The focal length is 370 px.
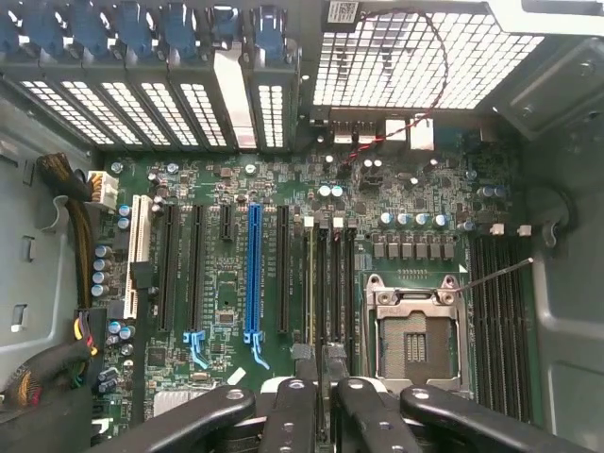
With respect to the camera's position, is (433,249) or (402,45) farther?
(433,249)

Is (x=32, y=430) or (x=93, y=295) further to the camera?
(x=93, y=295)

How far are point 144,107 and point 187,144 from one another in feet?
0.183

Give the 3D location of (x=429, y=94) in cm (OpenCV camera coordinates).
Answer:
(8.3, -8.8, 23.9)

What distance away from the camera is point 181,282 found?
0.876ft

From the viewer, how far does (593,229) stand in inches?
8.99

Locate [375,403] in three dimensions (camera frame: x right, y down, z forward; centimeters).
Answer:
(1.9, 4.5, 9.6)

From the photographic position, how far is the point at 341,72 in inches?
8.42

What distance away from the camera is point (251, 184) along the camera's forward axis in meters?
0.281

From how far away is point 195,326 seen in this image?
253 millimetres

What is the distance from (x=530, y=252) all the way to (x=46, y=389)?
1.074ft

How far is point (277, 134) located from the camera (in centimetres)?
25.1

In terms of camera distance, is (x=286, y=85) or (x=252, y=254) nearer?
(x=286, y=85)

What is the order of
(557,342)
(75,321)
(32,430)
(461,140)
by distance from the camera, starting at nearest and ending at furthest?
(32,430) < (75,321) < (557,342) < (461,140)

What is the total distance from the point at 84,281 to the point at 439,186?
10.57 inches

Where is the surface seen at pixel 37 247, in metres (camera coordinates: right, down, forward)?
(-0.156, 0.010, 0.217)

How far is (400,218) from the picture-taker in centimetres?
27.2

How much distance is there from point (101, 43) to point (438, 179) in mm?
235

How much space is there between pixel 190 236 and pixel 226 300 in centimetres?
5.4

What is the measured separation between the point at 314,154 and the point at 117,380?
216 millimetres

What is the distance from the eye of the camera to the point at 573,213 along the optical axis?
0.242 metres

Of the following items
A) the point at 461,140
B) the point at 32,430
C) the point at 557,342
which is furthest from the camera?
the point at 461,140

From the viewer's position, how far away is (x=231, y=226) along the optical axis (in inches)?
10.43
